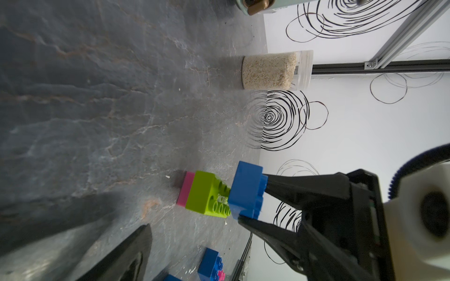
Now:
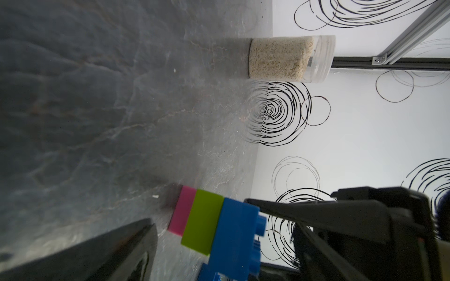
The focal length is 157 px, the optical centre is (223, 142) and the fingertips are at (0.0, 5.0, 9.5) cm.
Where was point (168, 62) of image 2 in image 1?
[175, 84]
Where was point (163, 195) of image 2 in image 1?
[173, 177]
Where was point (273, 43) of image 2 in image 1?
[261, 59]
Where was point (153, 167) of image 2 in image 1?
[166, 155]
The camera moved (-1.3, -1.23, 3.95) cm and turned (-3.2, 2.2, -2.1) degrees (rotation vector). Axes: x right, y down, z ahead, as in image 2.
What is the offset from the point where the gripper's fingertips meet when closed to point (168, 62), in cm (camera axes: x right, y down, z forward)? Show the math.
In image 1: (175, 84)
Lens distortion: small
With the camera's turn undone = (175, 84) rotated by (3.2, -2.2, 2.1) degrees = (170, 71)
Disparity in y = 71 - 62 = 9 px, too small to triangulate
Depth by eye ≈ 8.8 cm
Right of the camera ≈ -3.1 cm
Down from the camera ≈ -4.2 cm
From the fingertips = (right, down, depth) - fingertips = (-3.1, -4.2, 8.8) - (0.0, 5.0, 9.5) = (-3.1, -9.2, -0.7) cm
If I closed now, would that point be between the fingertips? no
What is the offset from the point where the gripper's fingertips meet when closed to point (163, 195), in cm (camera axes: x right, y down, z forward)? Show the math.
In image 1: (173, 177)
Lens distortion: small
With the camera's turn undone = (173, 177) rotated by (3.2, -2.2, 2.1) degrees = (166, 166)
Disparity in y = 166 - 195 = -29 px
Pixels from centre = 166 - 142 = 24 px
Depth = (focal length · move down - pixels from centre · move ahead) / disparity = (157 · (-1.23) - 24 · 3.95) / (-29) = (-193.11 - 94.8) / (-29) = -287.91 / (-29) = 9.9 cm
Right of the camera ≈ -3.8 cm
Down from the camera ≈ 3.2 cm
From the fingertips = (right, down, depth) - fingertips = (-3.8, 3.2, 9.9) - (0.0, 5.0, 9.5) = (-3.8, -1.8, 0.4) cm
If I closed now, would that point be between the fingertips? maybe
